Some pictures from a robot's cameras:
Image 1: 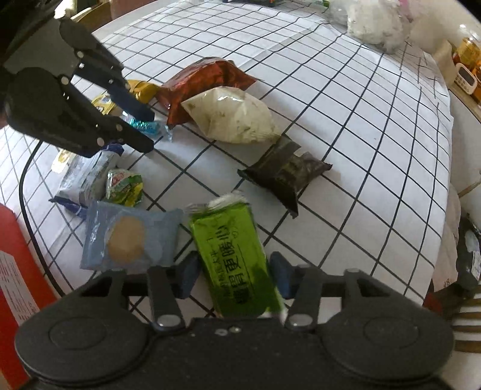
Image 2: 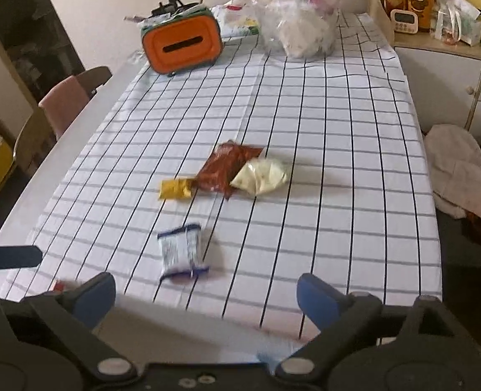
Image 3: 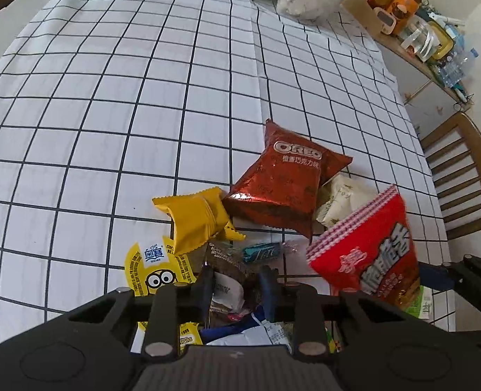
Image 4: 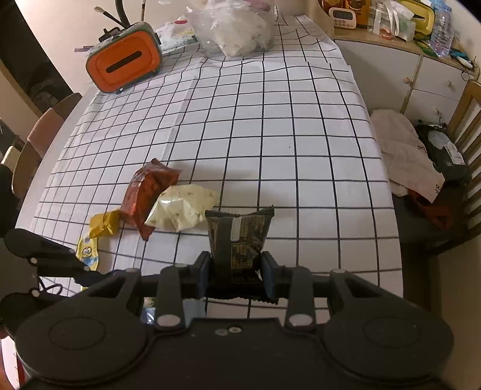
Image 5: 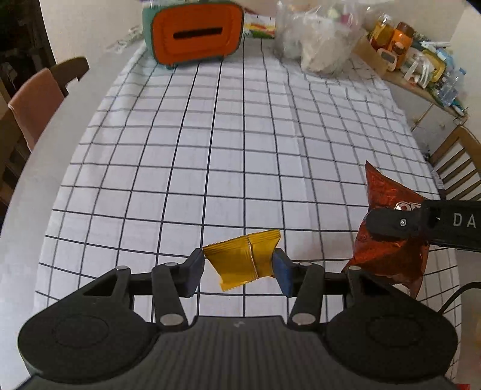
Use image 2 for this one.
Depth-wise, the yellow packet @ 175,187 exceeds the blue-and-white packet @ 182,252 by 6.9 centimetres.
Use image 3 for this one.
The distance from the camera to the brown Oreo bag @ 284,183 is 19.9 centimetres.
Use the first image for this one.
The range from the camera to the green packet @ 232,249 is 13.2 centimetres.
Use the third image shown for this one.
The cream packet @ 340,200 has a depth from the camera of 20.2 centimetres.
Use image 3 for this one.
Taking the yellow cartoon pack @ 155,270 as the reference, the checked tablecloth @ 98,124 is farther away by 3.8 centimetres.
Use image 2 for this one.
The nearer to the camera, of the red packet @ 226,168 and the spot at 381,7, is the red packet @ 226,168.
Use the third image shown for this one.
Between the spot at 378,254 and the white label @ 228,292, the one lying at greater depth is the spot at 378,254.
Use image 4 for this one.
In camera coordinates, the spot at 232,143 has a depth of 32.0 centimetres.
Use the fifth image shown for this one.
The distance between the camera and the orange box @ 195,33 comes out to 33.8 centimetres.
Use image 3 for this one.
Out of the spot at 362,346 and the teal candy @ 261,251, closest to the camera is the spot at 362,346.
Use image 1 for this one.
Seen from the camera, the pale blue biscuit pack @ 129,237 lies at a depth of 14.9 centimetres.
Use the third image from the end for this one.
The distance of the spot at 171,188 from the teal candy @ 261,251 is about 8.7 centimetres.
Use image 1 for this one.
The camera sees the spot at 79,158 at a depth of 18.4 centimetres.
